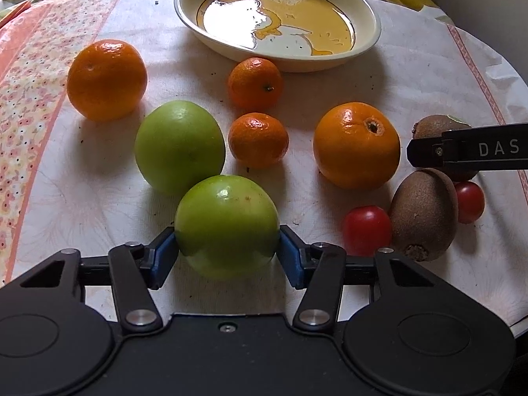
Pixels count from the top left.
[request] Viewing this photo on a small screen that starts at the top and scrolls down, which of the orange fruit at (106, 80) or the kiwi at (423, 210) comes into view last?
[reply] the kiwi
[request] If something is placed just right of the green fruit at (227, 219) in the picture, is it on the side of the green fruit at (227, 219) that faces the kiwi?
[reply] yes
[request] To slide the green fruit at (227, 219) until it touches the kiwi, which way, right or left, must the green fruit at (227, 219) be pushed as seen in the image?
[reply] right
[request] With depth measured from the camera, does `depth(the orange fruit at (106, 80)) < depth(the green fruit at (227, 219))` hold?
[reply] no
